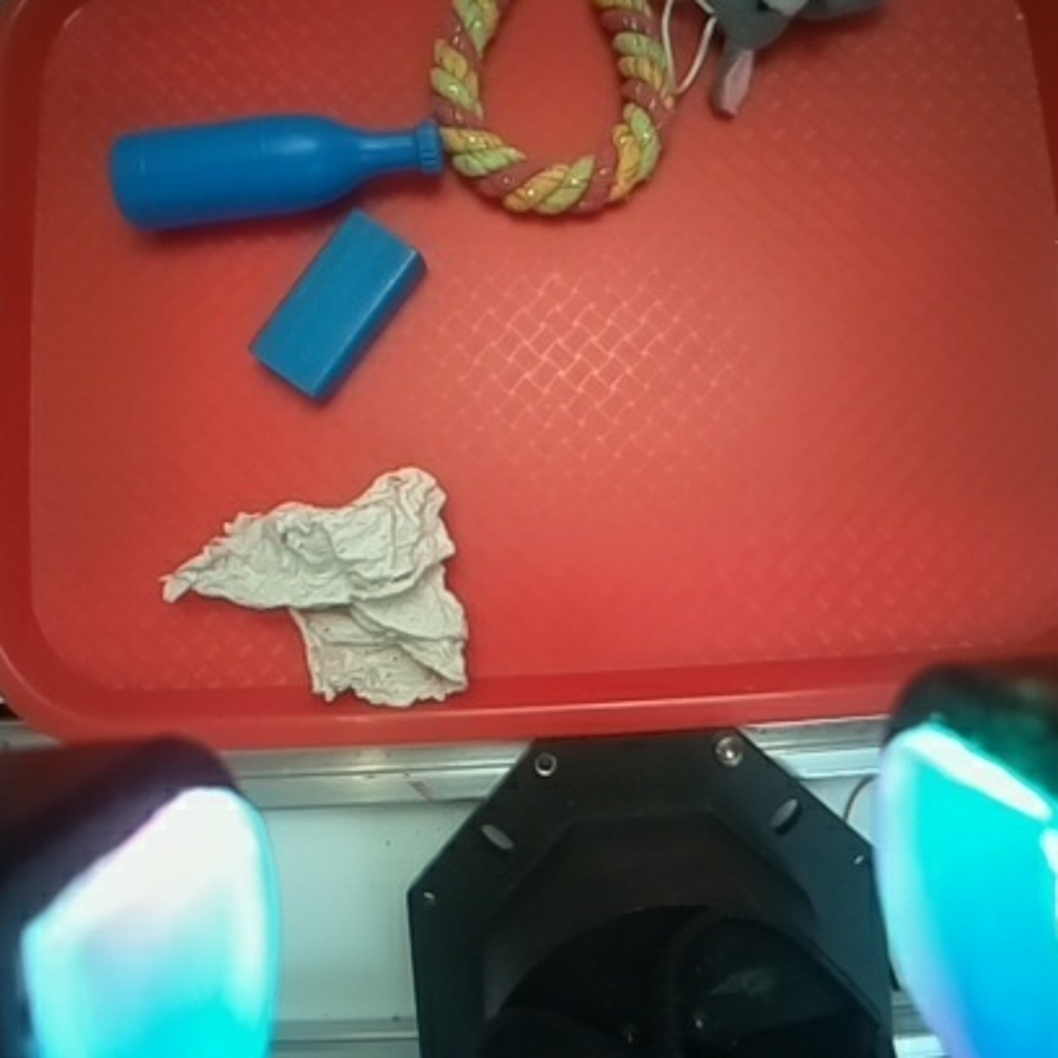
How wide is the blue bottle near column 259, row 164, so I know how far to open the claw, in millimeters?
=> 30 mm.
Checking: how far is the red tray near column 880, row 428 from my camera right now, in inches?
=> 11 in.
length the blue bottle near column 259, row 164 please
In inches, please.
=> 4 in.
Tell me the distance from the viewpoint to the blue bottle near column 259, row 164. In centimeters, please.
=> 26 cm.
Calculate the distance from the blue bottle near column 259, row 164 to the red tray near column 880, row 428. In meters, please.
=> 0.21 m.
